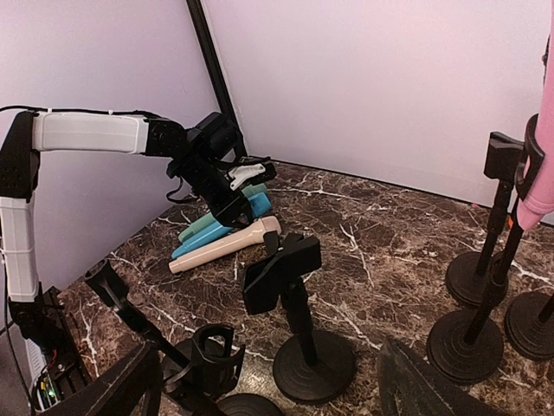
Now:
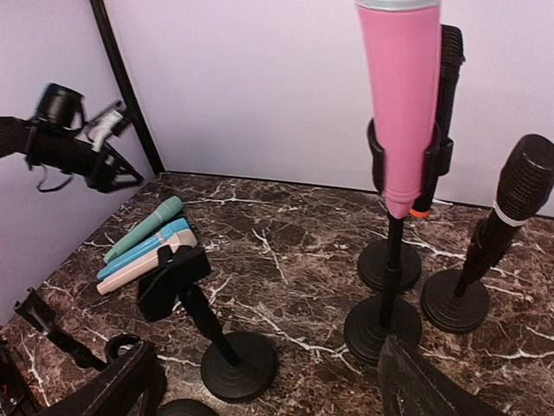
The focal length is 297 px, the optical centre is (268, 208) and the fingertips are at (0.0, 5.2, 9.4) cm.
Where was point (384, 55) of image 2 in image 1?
out of view
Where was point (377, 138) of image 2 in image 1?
[537, 140]
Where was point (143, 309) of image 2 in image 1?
[247, 299]
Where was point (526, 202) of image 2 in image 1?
out of view
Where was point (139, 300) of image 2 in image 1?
[246, 288]
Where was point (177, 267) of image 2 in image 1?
[289, 256]
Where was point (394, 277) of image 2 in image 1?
[497, 293]
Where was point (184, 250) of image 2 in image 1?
[295, 238]
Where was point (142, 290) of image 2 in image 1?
[251, 278]
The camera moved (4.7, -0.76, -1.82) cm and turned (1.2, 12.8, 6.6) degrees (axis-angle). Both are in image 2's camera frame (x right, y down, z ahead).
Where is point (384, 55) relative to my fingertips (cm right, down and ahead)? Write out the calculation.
In image 1: out of view, so can't triangulate
Depth by eye ≈ 10.4 cm
Right of the camera ≈ 4.7 cm
Down from the camera ≈ -6.3 cm
From the fingertips = (right, down, depth) - fingertips = (4.7, -6.3, 10.4) - (0.0, 5.2, 9.4) = (4.7, -11.5, 1.0) cm
Between the fingers? no
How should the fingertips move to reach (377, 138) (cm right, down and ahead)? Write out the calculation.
In image 1: (537, 140)
Lens distortion: too large to triangulate
Depth by eye ≈ 15.6 cm
Right of the camera ≈ 6.1 cm
Down from the camera ≈ -3.9 cm
From the fingertips = (right, down, depth) - fingertips = (6.1, -3.9, 15.6) - (0.0, 5.2, 9.4) = (6.1, -9.1, 6.2) cm
Between the fingers? no
